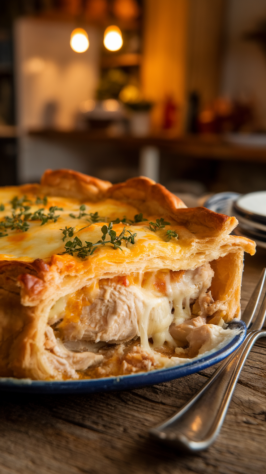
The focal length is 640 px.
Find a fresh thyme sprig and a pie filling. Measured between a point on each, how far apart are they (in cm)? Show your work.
Fresh thyme sprig: pixel (89, 245), depth ≈ 49.6 cm
Pie filling: pixel (135, 322), depth ≈ 49.0 cm
Gap across the image ≈ 6.9 cm
Depth gap = 49.6 − 49.0 = 0.6 cm
Straight-line distance = √(gap across the image² + depth gap²) = √(6.9² + 0.6²) = 6.9 cm
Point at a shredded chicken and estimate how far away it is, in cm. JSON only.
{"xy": [106, 318], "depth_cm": 48.2}
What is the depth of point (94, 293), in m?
0.480
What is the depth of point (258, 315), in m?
0.554
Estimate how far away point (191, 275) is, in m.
0.532
